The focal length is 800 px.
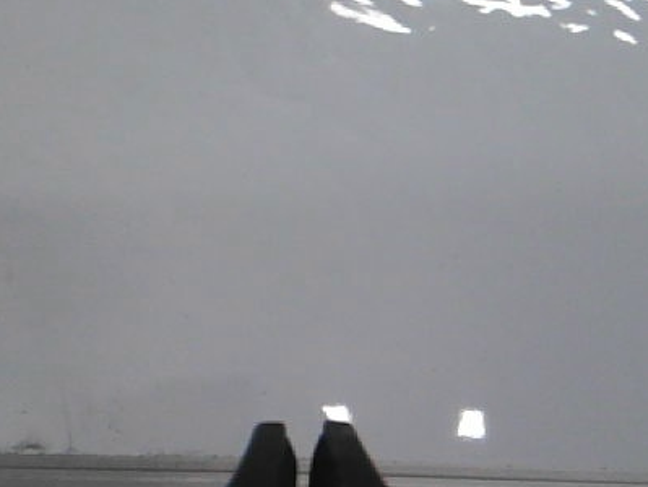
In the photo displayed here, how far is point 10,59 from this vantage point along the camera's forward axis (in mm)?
175

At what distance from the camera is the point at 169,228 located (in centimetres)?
17.4

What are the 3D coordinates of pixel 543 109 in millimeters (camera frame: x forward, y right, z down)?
(179, 48, -30)

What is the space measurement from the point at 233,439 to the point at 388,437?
3.3cm

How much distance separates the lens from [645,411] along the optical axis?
0.174 m

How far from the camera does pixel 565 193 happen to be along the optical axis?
17.8cm

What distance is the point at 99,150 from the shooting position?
17.5cm

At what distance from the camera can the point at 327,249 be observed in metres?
0.174

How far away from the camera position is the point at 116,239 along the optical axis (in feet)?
0.567

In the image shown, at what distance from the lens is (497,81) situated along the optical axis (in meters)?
0.179

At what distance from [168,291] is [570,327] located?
8.8 centimetres

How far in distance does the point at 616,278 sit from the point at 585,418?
3.1 cm

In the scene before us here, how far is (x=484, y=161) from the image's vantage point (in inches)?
7.00

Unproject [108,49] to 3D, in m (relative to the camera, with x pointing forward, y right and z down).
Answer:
(0.176, -0.048, -0.043)

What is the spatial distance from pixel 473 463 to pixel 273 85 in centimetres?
9.3

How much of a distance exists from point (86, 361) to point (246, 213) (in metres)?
0.047

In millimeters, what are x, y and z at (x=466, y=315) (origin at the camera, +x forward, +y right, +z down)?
(174, 31, 16)

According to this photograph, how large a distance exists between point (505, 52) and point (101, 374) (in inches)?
4.45
